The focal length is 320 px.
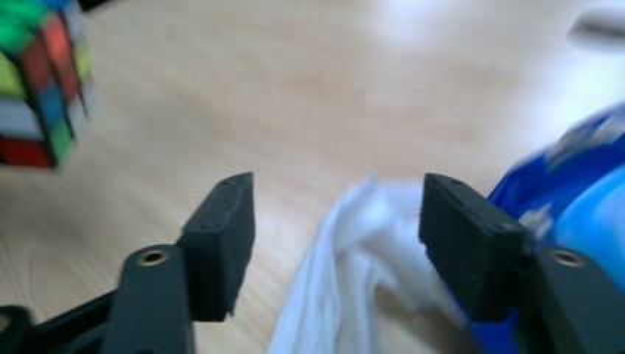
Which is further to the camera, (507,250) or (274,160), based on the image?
(274,160)

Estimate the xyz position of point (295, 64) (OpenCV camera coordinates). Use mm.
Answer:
(-14, -102, 289)

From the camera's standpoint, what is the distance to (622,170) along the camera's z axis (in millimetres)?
143

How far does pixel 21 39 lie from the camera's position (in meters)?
0.11

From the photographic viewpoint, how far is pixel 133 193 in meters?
0.21

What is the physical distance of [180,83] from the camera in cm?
29.4

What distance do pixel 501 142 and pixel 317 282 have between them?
5.77 inches

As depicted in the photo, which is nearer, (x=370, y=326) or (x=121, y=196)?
(x=370, y=326)

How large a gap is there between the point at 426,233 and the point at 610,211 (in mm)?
104

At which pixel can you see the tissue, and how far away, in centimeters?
[354,250], 16.7 centimeters

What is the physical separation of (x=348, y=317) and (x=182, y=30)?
0.36m

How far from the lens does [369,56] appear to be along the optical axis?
0.28 meters

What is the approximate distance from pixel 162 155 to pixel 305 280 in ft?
0.48

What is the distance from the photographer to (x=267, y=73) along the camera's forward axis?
286 mm

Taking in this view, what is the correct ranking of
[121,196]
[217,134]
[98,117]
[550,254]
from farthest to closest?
1. [98,117]
2. [217,134]
3. [121,196]
4. [550,254]

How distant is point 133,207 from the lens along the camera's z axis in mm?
208

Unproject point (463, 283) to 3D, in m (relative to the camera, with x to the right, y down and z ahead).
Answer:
(0.036, 0.025, 0.075)

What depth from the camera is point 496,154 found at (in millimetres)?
198
